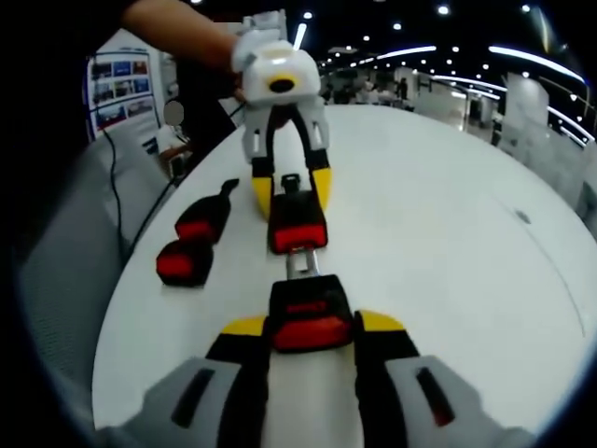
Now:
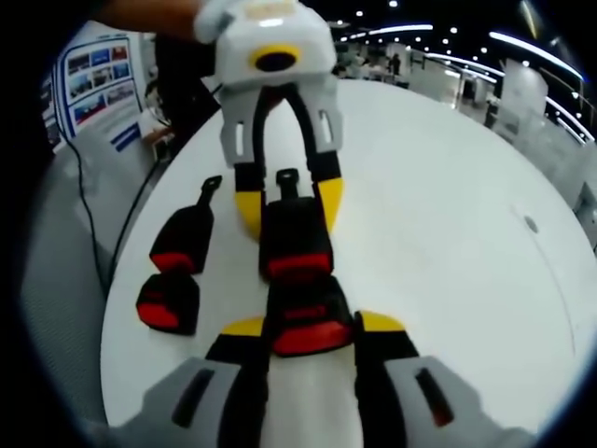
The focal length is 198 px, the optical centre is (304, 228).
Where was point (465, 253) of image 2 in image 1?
[454, 233]
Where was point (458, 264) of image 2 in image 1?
[446, 241]
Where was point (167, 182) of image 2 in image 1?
[189, 183]
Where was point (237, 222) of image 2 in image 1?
[251, 209]
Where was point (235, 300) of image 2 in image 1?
[245, 262]
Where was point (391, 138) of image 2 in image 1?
[389, 151]
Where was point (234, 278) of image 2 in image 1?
[246, 247]
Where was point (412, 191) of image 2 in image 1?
[404, 188]
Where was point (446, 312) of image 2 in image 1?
[436, 277]
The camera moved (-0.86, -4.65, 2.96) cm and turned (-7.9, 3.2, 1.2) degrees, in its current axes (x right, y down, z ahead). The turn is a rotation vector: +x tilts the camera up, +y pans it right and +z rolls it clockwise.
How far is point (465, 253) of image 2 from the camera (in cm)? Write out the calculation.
In image 1: (454, 233)
Lens distortion: too large to triangulate
Estimated depth: about 14.8 cm
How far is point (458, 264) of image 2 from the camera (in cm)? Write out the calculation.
In image 1: (446, 241)
Lens distortion: too large to triangulate
Estimated depth: about 14.1 cm
